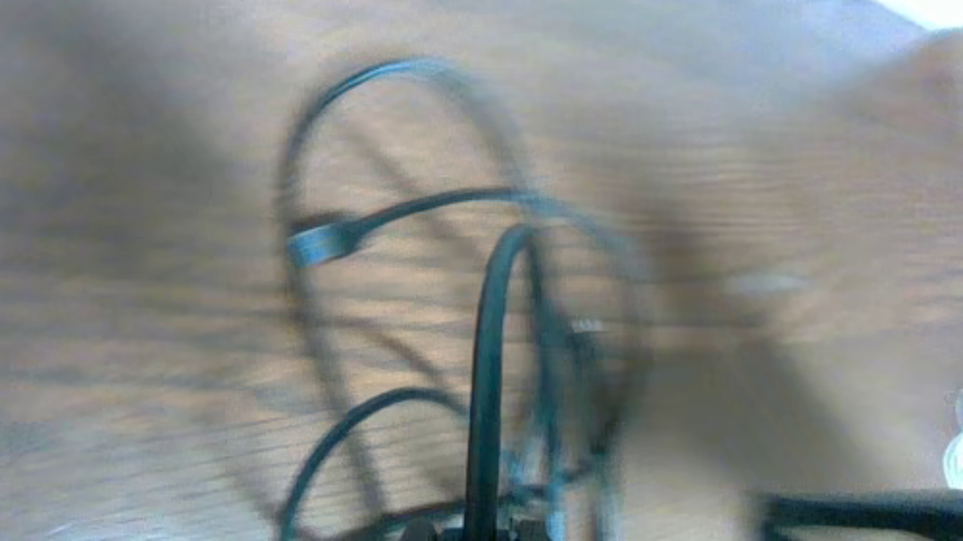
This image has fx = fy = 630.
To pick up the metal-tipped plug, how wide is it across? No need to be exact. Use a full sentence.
Measured across, the metal-tipped plug comes to 0.02 meters.

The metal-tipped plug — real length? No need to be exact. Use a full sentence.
The real-world length of the metal-tipped plug comes to approximately 0.03 meters.

